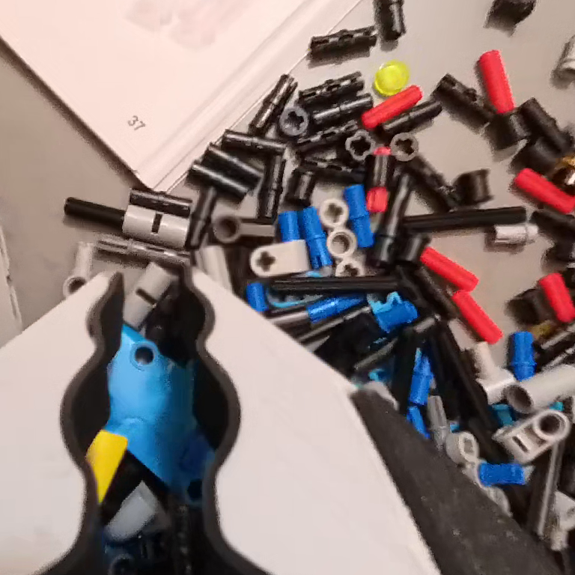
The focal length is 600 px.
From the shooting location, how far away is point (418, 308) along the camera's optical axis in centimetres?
16.3

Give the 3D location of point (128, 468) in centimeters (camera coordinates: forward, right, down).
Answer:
(14.0, -4.0, 4.5)

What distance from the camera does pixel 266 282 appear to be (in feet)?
0.51

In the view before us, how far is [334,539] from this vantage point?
0.07m

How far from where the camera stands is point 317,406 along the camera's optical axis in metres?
0.09

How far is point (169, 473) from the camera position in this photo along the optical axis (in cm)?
14.1

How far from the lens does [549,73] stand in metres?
0.18

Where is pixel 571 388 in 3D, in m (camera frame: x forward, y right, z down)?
(0.162, 0.065, 0.026)

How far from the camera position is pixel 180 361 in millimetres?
150

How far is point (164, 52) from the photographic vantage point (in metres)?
0.15

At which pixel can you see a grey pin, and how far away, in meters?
(151, 289), 0.148 meters
